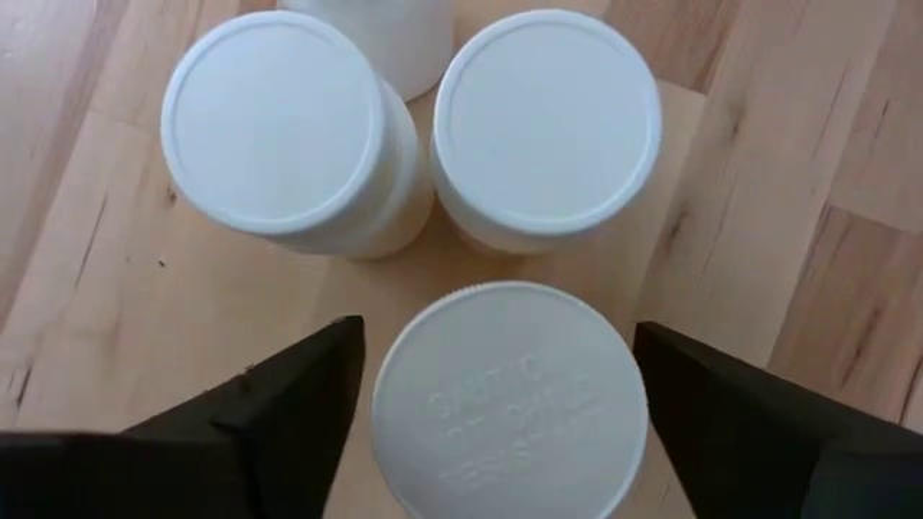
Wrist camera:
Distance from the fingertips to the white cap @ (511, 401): 0.037 m.
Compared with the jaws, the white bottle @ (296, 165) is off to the left.
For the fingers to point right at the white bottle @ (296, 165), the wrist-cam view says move up.
